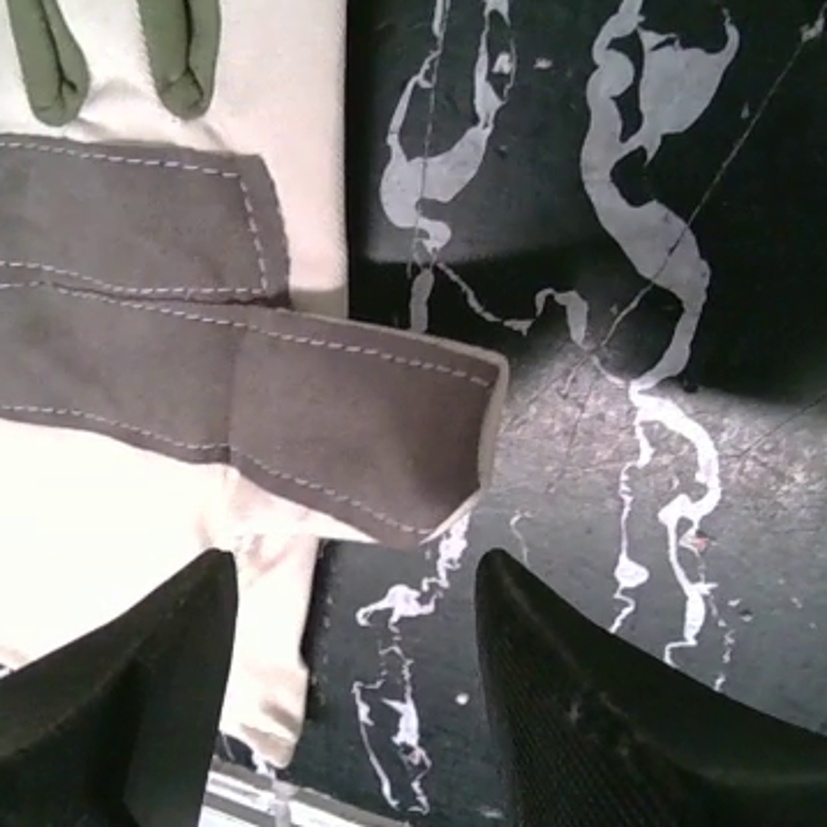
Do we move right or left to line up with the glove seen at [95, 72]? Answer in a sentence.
With respect to the fingers, the glove seen at [95, 72] is located on the left.
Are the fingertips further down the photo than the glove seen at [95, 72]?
Yes.
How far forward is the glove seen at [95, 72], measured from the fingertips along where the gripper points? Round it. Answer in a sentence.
Moving straight along its axis, the tool tip reaches the level of the glove seen at [95, 72] after 10 cm.
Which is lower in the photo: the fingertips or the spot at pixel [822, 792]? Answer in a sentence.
The spot at pixel [822, 792] is lower in the photo.
